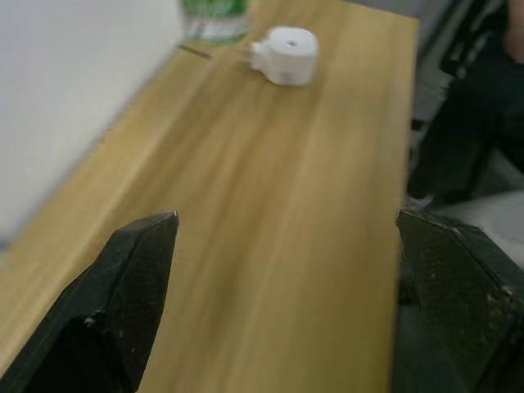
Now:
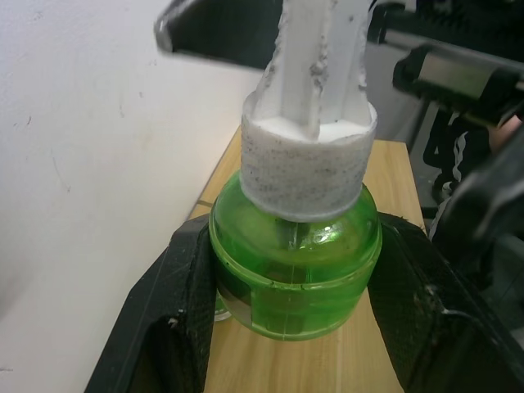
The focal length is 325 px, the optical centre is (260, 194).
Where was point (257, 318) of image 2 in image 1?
moved
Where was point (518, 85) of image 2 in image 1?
out of view
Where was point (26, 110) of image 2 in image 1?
out of view
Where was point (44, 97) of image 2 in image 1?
out of view
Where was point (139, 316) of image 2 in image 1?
on the gripper
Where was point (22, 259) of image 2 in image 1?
out of view
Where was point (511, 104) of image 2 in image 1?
out of view
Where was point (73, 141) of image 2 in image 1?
out of view
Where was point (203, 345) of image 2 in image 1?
on the gripper
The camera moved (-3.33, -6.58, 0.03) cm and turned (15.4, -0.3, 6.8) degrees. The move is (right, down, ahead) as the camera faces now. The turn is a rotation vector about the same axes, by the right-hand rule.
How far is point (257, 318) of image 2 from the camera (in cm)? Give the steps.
In image 1: it moved, so can't triangulate
Depth by eye ≈ 7.4 cm
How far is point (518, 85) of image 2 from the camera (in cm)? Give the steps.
In image 1: out of view, so can't triangulate
Depth by eye ≈ 8.8 cm
